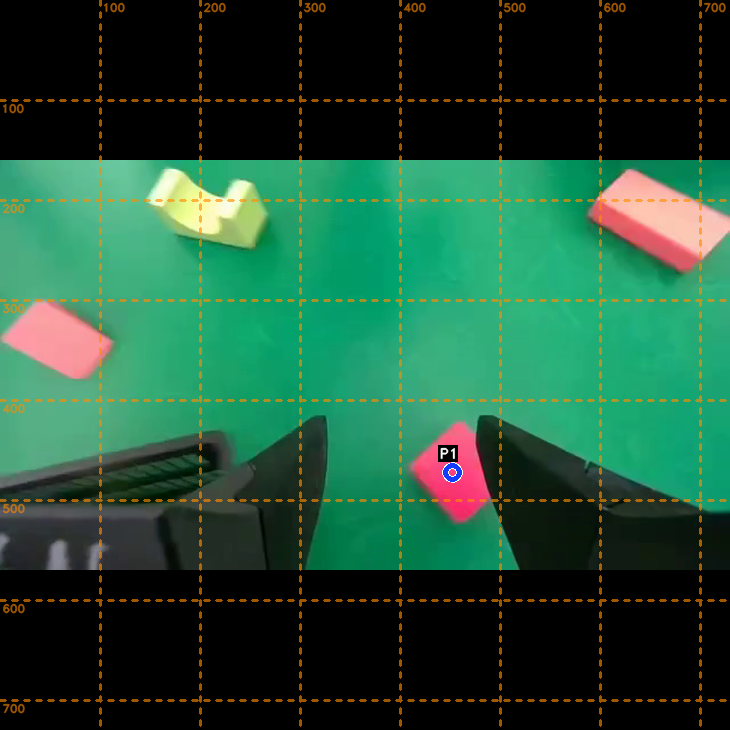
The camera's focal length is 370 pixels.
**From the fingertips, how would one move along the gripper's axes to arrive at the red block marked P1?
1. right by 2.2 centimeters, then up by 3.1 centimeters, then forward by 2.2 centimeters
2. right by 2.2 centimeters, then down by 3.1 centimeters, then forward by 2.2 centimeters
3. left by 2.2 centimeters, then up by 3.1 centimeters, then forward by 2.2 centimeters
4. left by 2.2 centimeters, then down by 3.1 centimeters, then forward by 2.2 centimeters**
2

